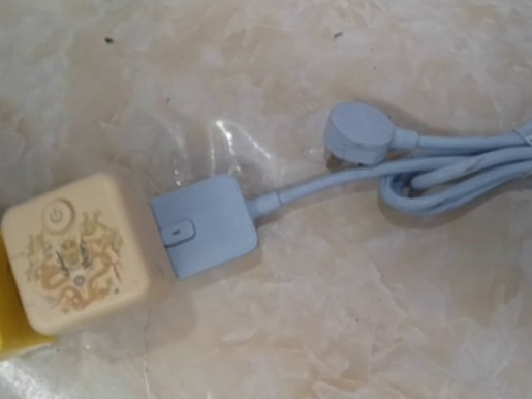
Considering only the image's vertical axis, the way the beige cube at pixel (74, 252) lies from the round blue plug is down.
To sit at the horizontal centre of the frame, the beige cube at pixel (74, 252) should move right.
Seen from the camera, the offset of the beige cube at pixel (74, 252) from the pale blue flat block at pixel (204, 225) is 0.041 metres left, 0.006 metres down and 0.062 metres back.
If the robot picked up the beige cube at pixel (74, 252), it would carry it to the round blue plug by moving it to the right in the frame.
